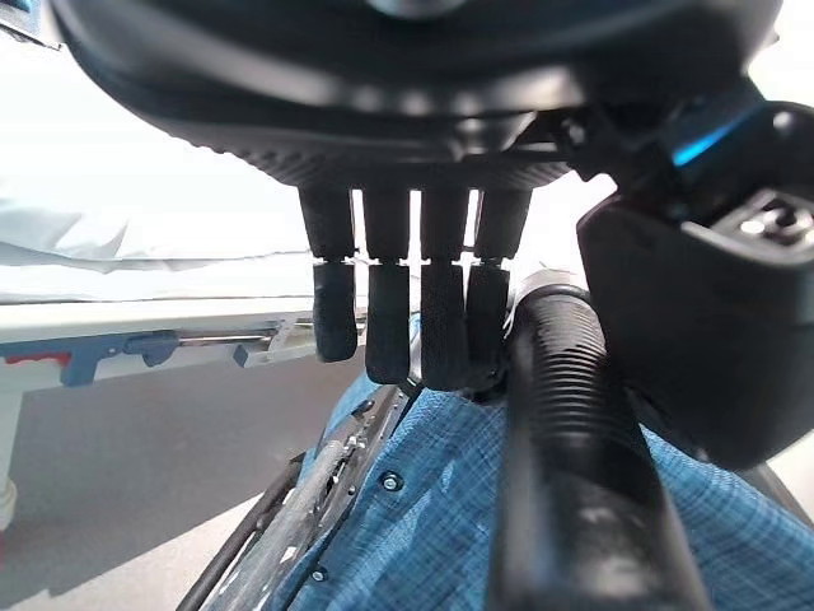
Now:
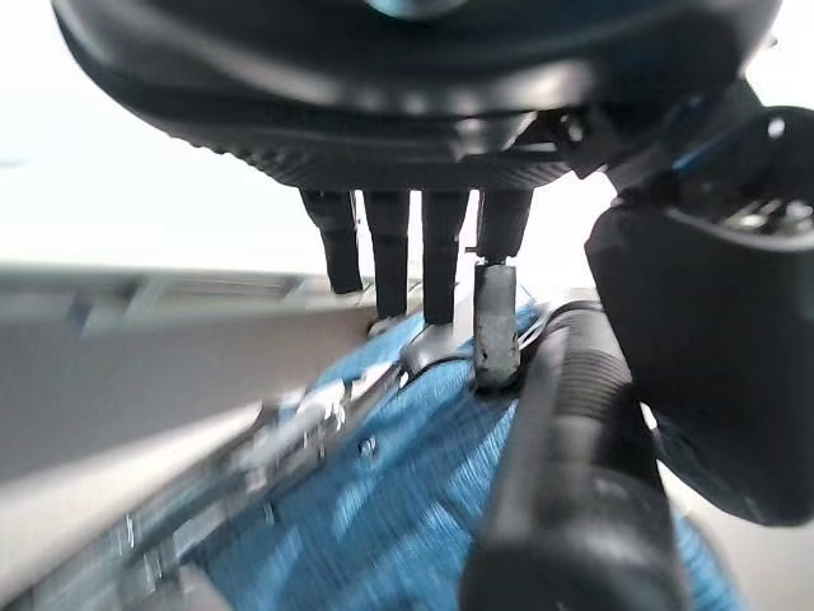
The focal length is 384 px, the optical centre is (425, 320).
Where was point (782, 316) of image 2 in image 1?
on the gripper
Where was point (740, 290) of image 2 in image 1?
on the gripper
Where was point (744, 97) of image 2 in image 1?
on the gripper
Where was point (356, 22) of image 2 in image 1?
on the gripper
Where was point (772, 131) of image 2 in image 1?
on the gripper
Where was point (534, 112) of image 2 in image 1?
on the gripper
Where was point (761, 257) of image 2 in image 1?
on the gripper
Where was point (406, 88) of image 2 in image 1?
on the gripper
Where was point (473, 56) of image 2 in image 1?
on the gripper
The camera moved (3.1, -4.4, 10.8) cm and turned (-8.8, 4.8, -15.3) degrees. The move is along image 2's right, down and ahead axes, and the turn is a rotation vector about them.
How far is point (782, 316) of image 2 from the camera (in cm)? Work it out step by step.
In image 1: it moves with the camera, so can't triangulate
Depth by eye: about 5.6 cm
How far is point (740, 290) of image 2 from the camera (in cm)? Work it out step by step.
In image 1: it moves with the camera, so can't triangulate
Depth by eye: about 5.7 cm
